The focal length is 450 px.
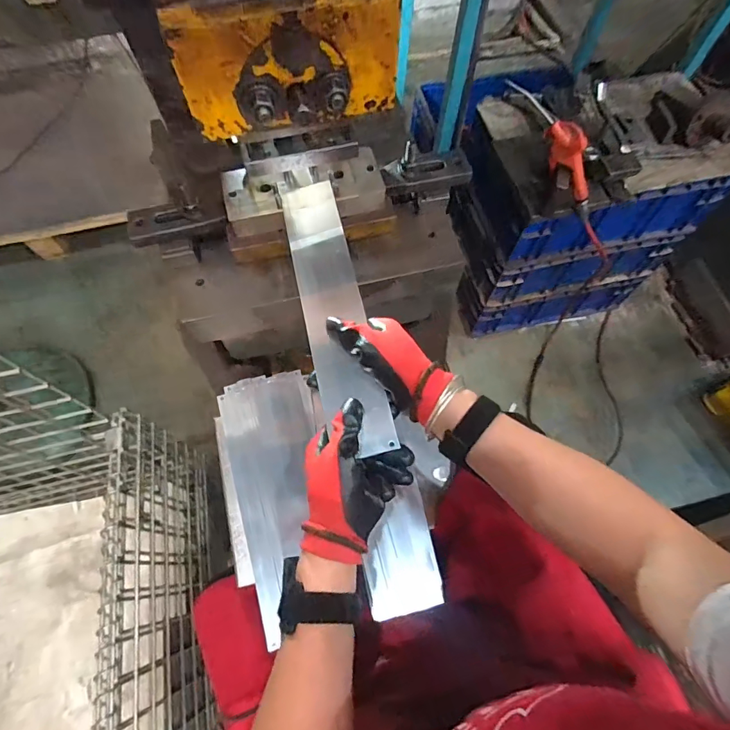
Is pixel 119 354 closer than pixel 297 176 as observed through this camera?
No

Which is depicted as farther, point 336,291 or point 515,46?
point 515,46

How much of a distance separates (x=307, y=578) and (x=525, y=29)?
6.514 feet

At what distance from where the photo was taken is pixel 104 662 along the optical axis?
560 millimetres

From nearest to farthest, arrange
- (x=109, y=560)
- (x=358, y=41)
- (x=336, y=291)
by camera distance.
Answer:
(x=358, y=41)
(x=336, y=291)
(x=109, y=560)

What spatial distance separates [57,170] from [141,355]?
638 millimetres

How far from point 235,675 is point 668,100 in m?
1.226

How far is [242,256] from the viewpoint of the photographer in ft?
1.785

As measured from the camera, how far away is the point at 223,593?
57.3cm

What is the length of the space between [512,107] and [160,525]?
1.044 metres

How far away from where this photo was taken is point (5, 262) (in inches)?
49.96

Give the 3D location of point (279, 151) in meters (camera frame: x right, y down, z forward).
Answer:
(-0.088, -0.219, 0.456)

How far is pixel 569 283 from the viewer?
111.1 centimetres

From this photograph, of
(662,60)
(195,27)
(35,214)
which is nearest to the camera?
(195,27)

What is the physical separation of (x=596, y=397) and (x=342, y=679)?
43.24 inches

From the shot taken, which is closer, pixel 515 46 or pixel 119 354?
pixel 119 354

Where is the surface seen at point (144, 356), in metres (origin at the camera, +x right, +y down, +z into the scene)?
(-0.587, -0.024, 1.189)

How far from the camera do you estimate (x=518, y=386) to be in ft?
4.195

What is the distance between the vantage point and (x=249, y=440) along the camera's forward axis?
603 millimetres

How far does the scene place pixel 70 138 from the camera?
127.9 cm

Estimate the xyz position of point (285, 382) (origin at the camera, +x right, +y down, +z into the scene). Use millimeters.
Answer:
(-110, 25, 618)

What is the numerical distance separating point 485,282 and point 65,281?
1.222m

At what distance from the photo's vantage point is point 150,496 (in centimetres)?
74.1
